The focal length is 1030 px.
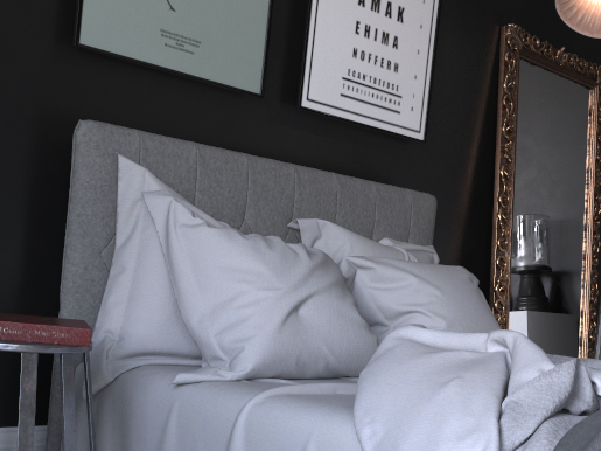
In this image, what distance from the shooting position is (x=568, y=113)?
541 cm

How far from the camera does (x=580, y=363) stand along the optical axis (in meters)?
2.34

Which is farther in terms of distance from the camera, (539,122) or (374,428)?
(539,122)

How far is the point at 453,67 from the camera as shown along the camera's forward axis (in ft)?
15.7

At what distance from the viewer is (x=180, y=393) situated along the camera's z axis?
9.35 feet

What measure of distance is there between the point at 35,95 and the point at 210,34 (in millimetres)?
692

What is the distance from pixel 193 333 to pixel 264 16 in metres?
1.37

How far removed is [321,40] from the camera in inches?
161

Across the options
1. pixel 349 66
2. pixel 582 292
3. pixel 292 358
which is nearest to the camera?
pixel 292 358

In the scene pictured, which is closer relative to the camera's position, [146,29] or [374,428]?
[374,428]

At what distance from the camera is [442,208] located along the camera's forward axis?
477 cm

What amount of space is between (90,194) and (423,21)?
188cm

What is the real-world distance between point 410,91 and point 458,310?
1.23m

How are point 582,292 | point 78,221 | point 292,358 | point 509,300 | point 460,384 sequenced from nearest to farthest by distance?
point 460,384 → point 292,358 → point 78,221 → point 509,300 → point 582,292

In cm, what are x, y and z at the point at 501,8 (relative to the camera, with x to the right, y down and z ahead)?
(96, -103, 501)

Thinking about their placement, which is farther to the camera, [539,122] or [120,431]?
[539,122]

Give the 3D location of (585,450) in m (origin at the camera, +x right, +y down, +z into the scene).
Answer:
(0.54, 0.43, 1.90)

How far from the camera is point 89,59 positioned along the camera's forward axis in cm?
344

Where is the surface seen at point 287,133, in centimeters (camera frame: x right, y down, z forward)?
(-5, -35, 406)

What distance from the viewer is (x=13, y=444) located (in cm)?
327

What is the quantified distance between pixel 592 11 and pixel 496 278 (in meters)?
1.29

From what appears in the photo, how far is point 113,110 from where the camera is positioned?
3.51m

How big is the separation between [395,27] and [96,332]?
6.45 feet
